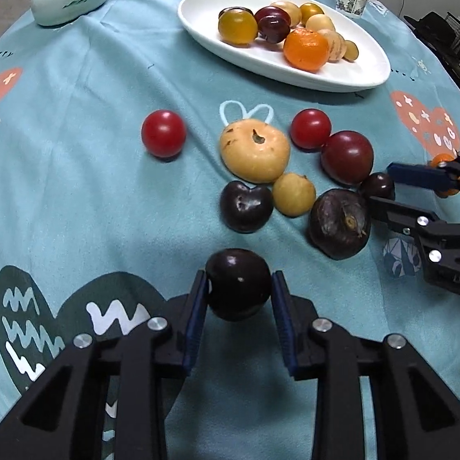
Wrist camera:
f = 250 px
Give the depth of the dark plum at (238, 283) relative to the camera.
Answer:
around 10.9 centimeters
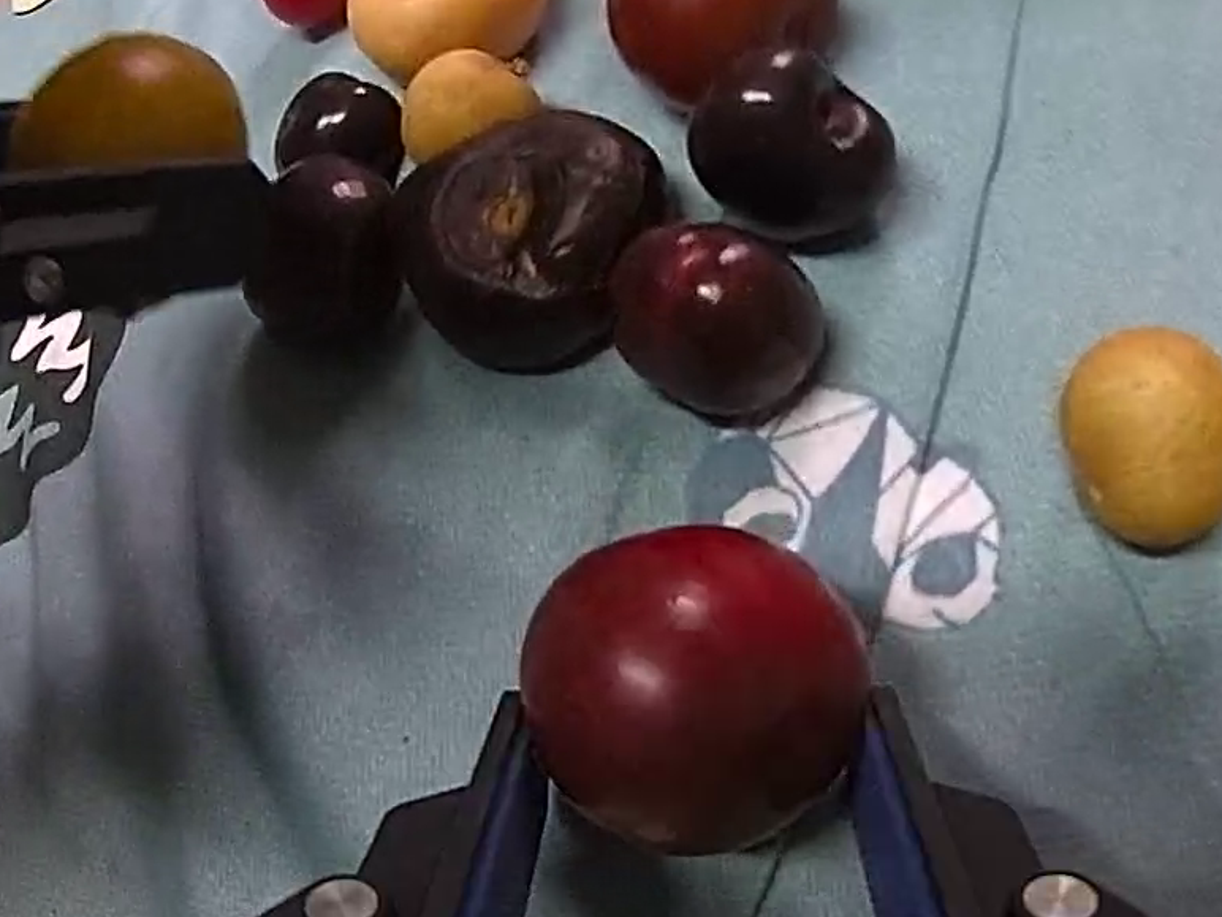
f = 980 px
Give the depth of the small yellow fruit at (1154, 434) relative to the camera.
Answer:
around 10.9 centimeters
